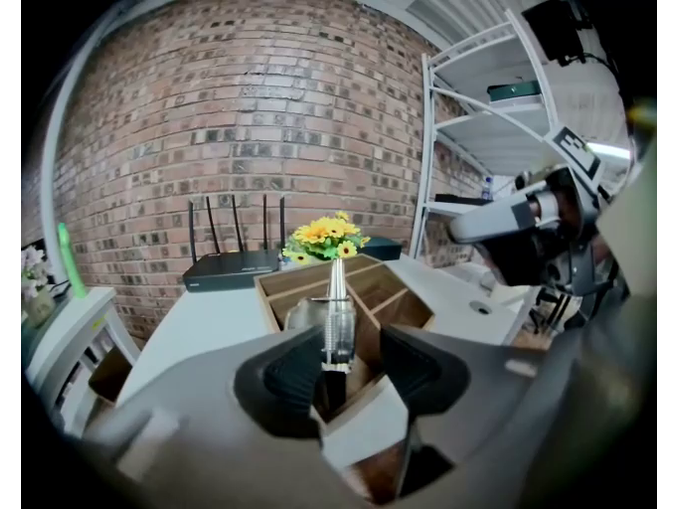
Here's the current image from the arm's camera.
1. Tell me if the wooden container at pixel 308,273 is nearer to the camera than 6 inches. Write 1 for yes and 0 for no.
0
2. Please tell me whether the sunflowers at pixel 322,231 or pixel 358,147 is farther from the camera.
Pixel 358,147.
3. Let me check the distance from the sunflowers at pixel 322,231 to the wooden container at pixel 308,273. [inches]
5.3 inches.
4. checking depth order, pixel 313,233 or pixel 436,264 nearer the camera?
Pixel 313,233.
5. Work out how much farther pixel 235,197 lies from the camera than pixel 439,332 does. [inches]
8.0 inches.
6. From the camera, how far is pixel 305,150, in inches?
18.8 inches.
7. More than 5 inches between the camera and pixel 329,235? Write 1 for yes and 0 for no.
1
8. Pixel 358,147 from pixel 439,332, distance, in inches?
26.3 inches.
